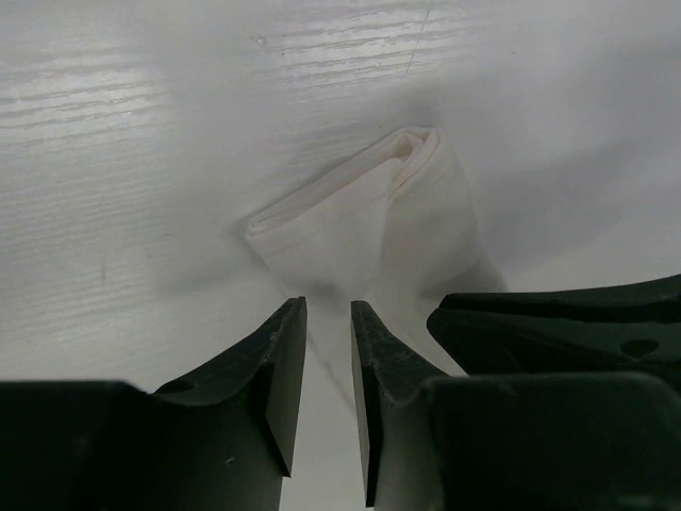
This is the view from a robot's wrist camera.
**Question:** The cloth located at (362, 218) — depth in centimeters? No need to be exact.
**Answer:** About 18 centimeters from the camera.

**Question:** Which sits further from the lens, pixel (52, 145) or pixel (633, 101)?
**Answer:** pixel (633, 101)

**Question:** Give the depth of pixel (286, 231) relative to the camera. [centimeters] No need to be exact.
**Answer:** About 17 centimeters.

